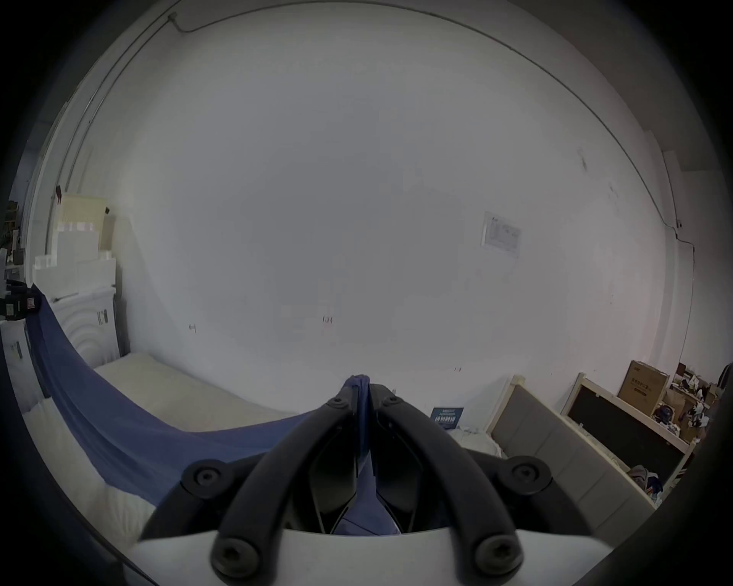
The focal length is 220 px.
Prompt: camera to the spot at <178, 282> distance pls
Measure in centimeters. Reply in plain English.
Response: I'd estimate 77.5 cm.

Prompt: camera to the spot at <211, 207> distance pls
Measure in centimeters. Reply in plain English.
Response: I'd estimate 74.2 cm.

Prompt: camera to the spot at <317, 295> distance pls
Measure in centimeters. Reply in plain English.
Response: I'd estimate 82.4 cm.

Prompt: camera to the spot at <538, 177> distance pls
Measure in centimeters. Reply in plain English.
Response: I'd estimate 79.9 cm.

